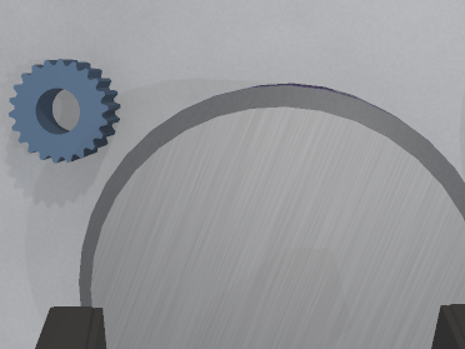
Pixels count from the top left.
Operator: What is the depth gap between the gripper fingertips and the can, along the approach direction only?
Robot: 3.2 cm
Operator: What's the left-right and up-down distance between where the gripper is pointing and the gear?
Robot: Left: 4.9 cm; up: 0.0 cm
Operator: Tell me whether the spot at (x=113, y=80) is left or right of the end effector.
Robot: Left
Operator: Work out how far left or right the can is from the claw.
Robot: Right: 0.6 cm
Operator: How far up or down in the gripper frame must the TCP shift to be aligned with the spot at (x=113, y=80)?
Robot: Up: 0.6 cm
